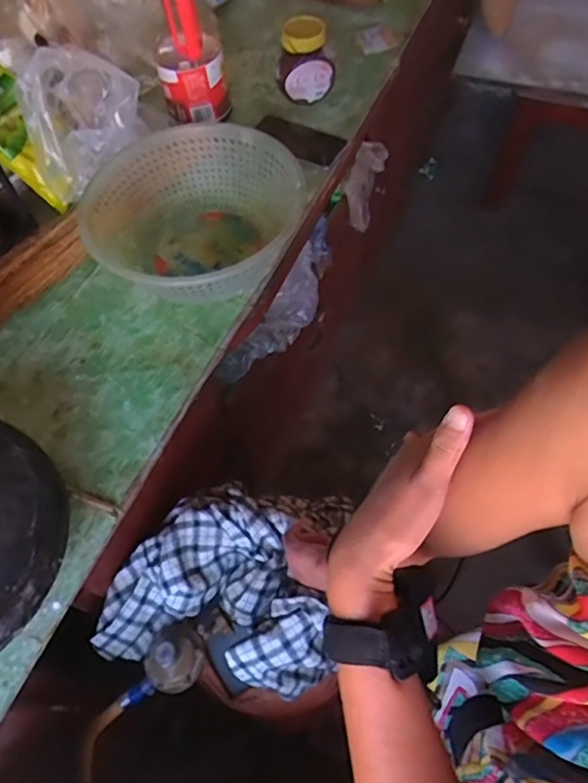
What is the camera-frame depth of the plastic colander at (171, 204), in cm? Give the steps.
Opposite edges: (76, 212), (303, 212)
Physical size parallel to the image plane ≈ 32.5 cm
Size in pixels = 303 - 76 = 227 px
Focal length ≈ 570 px
Depth = focal length × physical size / size in pixels = 570 × 32.5 / 227 = 81.6 cm
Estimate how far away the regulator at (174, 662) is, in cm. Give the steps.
Opposite edges: (175, 623), (175, 695)
Physical size parallel to the image plane ≈ 9.6 cm
Size in pixels = 695 - 623 = 72 px
Depth = focal length × physical size / size in pixels = 570 × 9.6 / 72 = 76.0 cm
